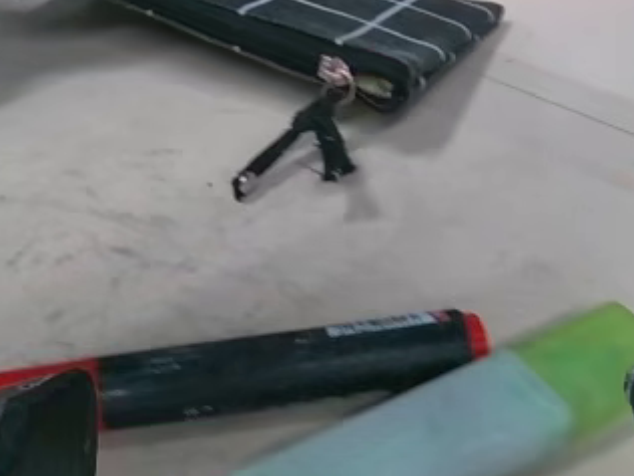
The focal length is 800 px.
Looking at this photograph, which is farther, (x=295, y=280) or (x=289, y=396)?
(x=295, y=280)

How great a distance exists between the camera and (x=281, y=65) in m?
0.293

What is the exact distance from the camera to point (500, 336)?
8.39 inches

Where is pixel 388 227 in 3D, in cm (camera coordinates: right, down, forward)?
(2.2, -0.3, 24.8)

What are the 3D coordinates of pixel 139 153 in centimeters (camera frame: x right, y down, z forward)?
(-6.2, -2.9, 27.8)

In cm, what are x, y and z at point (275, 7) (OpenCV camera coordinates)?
(-1.6, -8.6, 30.6)

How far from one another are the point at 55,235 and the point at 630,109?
8.38 inches

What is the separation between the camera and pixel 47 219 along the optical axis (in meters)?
0.249

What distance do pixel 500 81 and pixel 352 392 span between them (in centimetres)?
17.8

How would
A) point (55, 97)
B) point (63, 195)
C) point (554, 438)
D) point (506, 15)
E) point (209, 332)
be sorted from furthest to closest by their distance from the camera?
point (506, 15) > point (55, 97) > point (63, 195) > point (209, 332) > point (554, 438)

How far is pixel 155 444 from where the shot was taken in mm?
183

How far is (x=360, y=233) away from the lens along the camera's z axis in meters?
0.246

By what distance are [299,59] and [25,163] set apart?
10.3 centimetres

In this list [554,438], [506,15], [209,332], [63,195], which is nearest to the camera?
[554,438]

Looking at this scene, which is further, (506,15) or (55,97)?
(506,15)

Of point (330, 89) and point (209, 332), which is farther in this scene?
point (330, 89)

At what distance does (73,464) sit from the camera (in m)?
0.087

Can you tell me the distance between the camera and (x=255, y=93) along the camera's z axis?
0.311m

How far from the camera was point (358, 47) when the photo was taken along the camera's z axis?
0.281 metres

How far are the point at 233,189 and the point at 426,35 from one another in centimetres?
10.0

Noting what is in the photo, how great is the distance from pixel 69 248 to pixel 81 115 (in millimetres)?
77

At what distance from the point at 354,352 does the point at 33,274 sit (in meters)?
0.102

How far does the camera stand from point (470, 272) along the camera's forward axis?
0.766 feet
